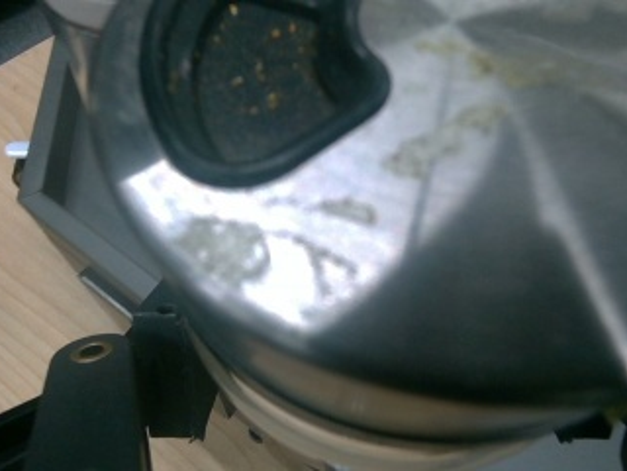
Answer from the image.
Of the surface at (106, 207) and the surface at (122, 377), the camera is farther from the surface at (106, 207).
Of the surface at (189, 424) and the surface at (108, 246), the one sitting further away is the surface at (108, 246).
The surface at (38, 301) lies at roughly 11.7 in from the camera.
Of the pair the surface at (2, 152) and the surface at (163, 418), the one farther out is the surface at (2, 152).
The vector from the surface at (108, 246) to the surface at (189, 424) has a length of 5.1 in.
Measured in 3D, the distance from the surface at (2, 152) to the surface at (122, 377) is 15.4 in.
